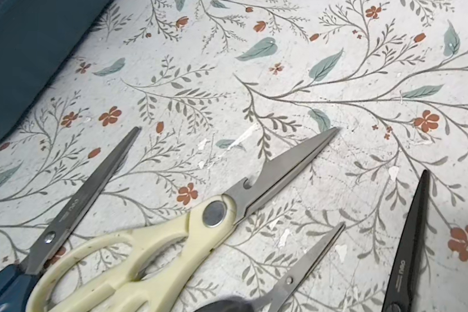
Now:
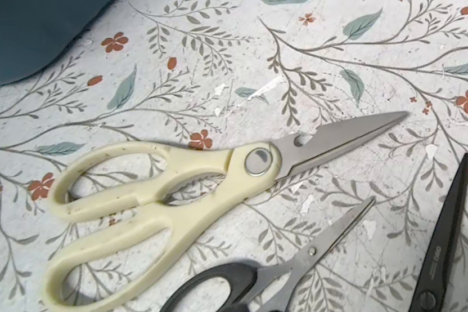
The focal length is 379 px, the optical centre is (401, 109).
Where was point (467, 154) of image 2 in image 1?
[426, 170]
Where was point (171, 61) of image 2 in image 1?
[159, 125]
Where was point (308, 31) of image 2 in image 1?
[278, 79]
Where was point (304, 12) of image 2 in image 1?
[274, 63]
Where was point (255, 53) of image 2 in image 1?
[232, 106]
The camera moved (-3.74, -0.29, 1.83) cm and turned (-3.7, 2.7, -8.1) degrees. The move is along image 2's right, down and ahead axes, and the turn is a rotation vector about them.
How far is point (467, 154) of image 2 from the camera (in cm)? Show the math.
In image 1: (426, 170)
Lens distortion: small
Without the rotation = (426, 170) rotated by (3.7, -2.7, 8.1) degrees = (401, 147)
Shift in x = 401 − 467 = -66 px
Pixels from centre = 401 − 401 = 0 px
Depth = (focal length × move right − pixels from centre × move ahead) ÷ shift = (379 × (-3.74) − 0 × 1.83) ÷ (-66) = (-1417.46 − 0) ÷ (-66) = -1417.46 ÷ (-66) = 21.5 cm
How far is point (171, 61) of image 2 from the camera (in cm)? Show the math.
In image 1: (159, 125)
Lens distortion: small
Without the rotation = (159, 125) rotated by (3.7, -2.7, 8.1) degrees = (134, 64)
Shift in x = 134 − 171 = -37 px
Pixels from centre = 134 − 401 = -267 px
Depth = (focal length × move right − pixels from centre × move ahead) ÷ shift = (379 × (-3.74) − (-267) × 1.83) ÷ (-37) = (-1417.46 − (-488.61)) ÷ (-37) = -928.85 ÷ (-37) = 25.1 cm
